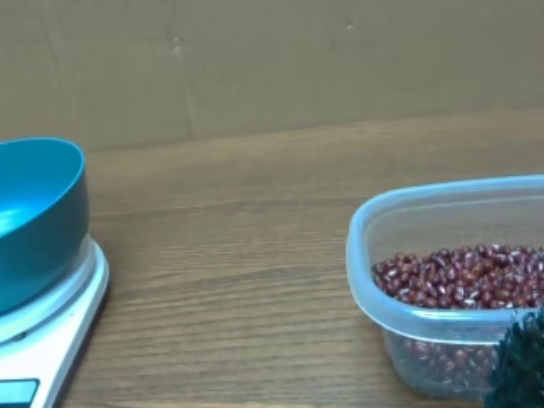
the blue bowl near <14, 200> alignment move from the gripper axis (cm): left by 18.7; down by 15.7
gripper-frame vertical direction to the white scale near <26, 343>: down
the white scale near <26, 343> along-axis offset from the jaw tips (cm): 19.0
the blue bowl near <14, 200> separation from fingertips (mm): 405
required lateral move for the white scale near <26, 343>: left
